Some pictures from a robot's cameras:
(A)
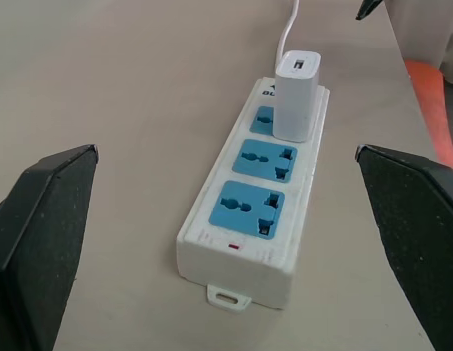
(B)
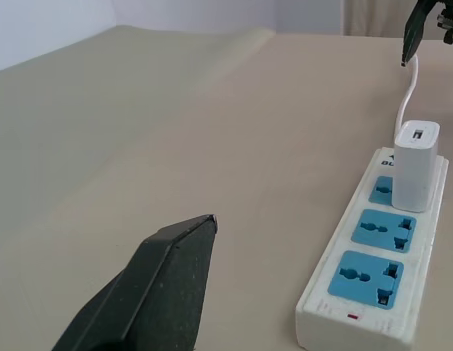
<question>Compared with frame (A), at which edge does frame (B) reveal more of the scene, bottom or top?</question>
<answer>Top.</answer>
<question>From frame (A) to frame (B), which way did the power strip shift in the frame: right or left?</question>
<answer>Right.</answer>
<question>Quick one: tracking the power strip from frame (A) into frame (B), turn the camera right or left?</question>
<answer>Right.</answer>
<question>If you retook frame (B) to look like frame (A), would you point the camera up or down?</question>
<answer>Down.</answer>
